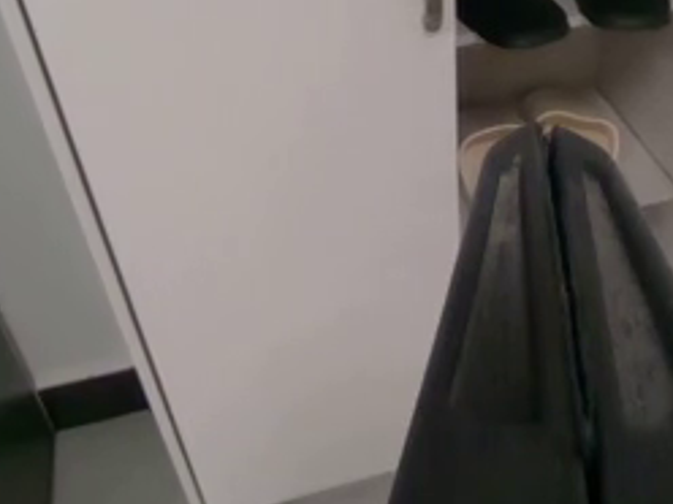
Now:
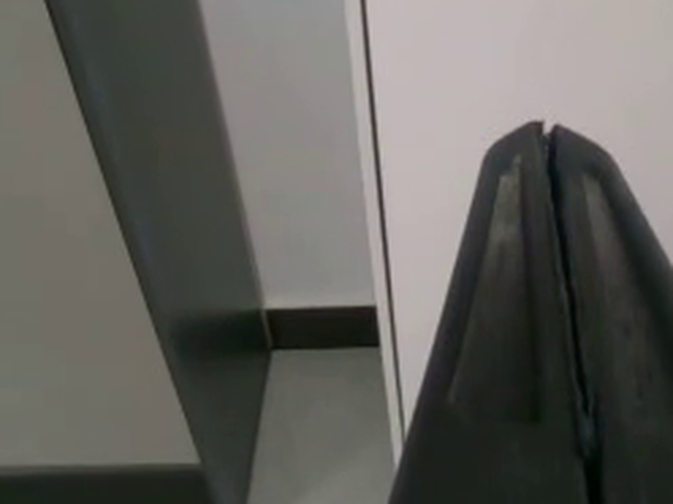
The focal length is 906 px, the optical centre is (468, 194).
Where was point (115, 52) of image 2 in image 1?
out of view
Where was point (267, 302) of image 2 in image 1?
[37, 382]
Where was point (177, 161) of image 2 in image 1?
out of view
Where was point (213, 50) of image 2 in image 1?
out of view
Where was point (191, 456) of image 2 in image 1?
out of view
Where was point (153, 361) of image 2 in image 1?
out of view
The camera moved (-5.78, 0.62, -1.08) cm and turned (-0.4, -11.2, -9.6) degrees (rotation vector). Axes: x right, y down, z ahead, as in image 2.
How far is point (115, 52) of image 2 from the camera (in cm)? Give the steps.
Match in image 1: out of view, so can't triangulate
Estimated depth: about 63.5 cm
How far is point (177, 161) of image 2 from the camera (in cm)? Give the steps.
Match in image 1: out of view, so can't triangulate
Estimated depth: about 78.4 cm
